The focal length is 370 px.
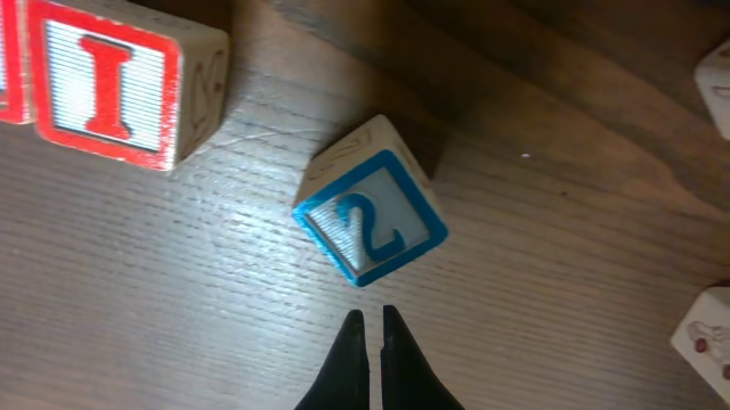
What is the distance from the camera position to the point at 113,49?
0.07m

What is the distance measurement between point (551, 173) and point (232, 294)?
0.12 meters

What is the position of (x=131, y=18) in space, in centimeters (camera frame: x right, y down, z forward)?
(-4.6, -3.7, 7.4)

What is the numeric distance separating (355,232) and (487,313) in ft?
0.27

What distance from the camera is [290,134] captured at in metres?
0.11

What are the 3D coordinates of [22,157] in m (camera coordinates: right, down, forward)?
(-0.106, -0.014, 0.114)

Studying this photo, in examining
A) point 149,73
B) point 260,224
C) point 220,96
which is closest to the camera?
point 149,73

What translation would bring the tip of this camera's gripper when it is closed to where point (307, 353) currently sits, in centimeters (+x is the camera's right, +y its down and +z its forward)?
(-2.2, 2.8, 5.9)

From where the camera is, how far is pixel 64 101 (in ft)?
0.25

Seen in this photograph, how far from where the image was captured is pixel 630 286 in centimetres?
13.7

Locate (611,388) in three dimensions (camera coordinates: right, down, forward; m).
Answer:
(0.112, 0.083, 0.164)

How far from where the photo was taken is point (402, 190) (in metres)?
0.09

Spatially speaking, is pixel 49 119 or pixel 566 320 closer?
pixel 49 119

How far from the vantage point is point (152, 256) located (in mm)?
131

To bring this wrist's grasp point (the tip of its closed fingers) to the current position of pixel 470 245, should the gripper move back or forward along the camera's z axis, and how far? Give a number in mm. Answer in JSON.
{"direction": "forward", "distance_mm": 34}

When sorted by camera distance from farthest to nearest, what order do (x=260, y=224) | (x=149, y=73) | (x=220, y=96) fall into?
(x=260, y=224) → (x=220, y=96) → (x=149, y=73)

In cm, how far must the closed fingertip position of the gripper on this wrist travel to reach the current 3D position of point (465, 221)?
5.4

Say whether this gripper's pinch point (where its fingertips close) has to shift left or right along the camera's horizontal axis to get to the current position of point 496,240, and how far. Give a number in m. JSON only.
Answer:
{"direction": "right", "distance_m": 0.047}

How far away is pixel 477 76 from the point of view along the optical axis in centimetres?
10.3

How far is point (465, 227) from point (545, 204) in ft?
0.09

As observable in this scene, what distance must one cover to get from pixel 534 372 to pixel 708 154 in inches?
4.14

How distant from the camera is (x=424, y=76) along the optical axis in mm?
103

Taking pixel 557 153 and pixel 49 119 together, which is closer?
pixel 49 119

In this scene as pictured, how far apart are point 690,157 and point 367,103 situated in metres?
0.10

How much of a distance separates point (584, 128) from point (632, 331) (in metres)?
0.09

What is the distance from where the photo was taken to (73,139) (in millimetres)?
80

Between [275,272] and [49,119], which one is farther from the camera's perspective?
[275,272]
